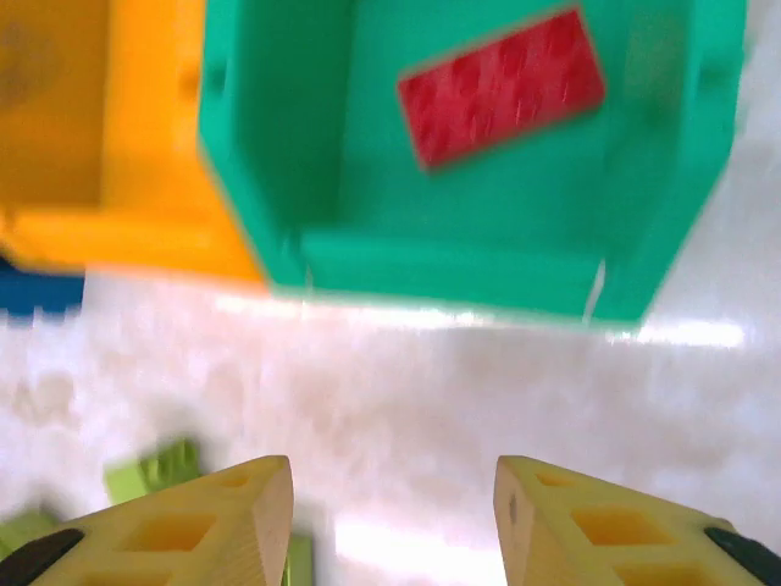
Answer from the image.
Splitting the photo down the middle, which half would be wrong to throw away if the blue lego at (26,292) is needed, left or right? left
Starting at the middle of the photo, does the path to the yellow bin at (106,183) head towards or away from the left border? towards
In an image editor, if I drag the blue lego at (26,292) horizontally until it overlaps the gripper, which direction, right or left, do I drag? right
